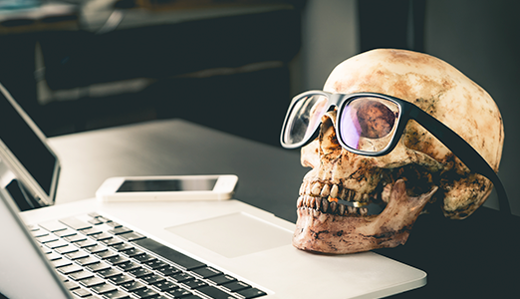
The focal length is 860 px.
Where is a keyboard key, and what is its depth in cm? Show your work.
Location: (170, 254)
Edges: (136, 240), (204, 266)
Span in the image = √((204 − 136)² + (266 − 240)²) = 73 px
Physical span ≈ 5.7 cm
Distance = focal length × physical span / span in the image = 860 × 5.7 / 73 = 67.2 cm
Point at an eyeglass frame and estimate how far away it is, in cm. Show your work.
Location: (401, 124)
Edges: (292, 100), (501, 181)
Span in the image = √((501 − 292)² + (181 − 100)²) = 224 px
Physical span ≈ 17.5 cm
Distance = focal length × physical span / span in the image = 860 × 17.5 / 224 = 67.2 cm
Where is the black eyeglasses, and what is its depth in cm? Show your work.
Location: (376, 129)
Edges: (290, 105), (499, 178)
Span in the image = √((499 − 290)² + (178 − 105)²) = 221 px
Physical span ≈ 17.9 cm
Distance = focal length × physical span / span in the image = 860 × 17.9 / 221 = 69.7 cm
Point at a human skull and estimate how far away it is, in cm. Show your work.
Location: (404, 164)
Edges: (309, 250), (468, 79)
Span in the image = √((468 − 309)² + (250 − 79)²) = 233 px
Physical span ≈ 19.2 cm
Distance = focal length × physical span / span in the image = 860 × 19.2 / 233 = 70.9 cm
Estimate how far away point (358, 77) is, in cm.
72.0
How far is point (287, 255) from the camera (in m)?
0.68
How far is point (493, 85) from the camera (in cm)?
92.2
